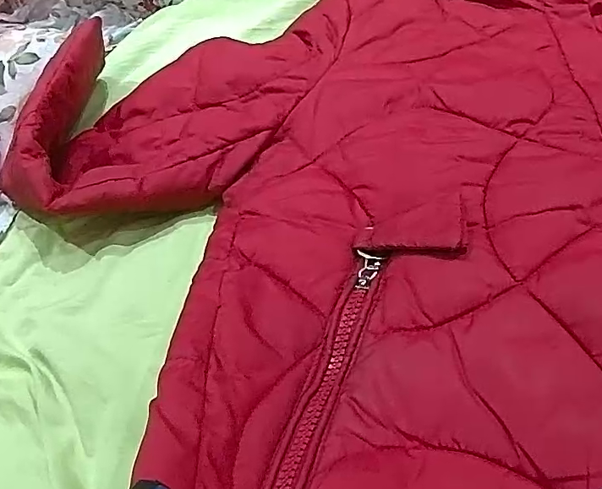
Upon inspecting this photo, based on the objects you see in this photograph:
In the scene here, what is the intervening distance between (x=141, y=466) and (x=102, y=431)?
10.1cm

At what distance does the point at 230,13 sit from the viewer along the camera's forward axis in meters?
0.48

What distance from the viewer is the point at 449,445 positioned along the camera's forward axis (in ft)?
0.58

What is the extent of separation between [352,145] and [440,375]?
15.4cm

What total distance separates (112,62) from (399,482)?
48.9cm

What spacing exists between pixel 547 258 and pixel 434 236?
53 millimetres

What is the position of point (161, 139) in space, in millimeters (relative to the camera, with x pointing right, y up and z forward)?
(-102, 78, 369)

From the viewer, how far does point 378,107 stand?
317mm

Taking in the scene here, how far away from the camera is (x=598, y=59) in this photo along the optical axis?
0.32m

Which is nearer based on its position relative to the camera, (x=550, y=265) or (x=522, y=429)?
(x=522, y=429)

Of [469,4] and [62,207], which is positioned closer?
[62,207]

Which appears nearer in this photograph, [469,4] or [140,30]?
[469,4]

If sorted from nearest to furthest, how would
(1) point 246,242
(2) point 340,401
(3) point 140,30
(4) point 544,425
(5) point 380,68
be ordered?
1. (4) point 544,425
2. (2) point 340,401
3. (1) point 246,242
4. (5) point 380,68
5. (3) point 140,30

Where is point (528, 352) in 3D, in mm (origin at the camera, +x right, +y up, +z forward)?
(90, -41, 191)

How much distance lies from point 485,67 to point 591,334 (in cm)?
20.8

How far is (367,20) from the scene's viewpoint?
14.98 inches

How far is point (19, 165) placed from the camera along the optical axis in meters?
0.33

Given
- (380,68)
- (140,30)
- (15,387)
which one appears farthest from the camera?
(140,30)

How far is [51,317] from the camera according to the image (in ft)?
1.03

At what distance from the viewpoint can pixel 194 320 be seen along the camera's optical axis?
0.753 feet

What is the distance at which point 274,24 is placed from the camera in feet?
1.48

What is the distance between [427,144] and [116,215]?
21.7 cm

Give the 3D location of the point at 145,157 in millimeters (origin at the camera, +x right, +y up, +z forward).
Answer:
(-114, 65, 367)
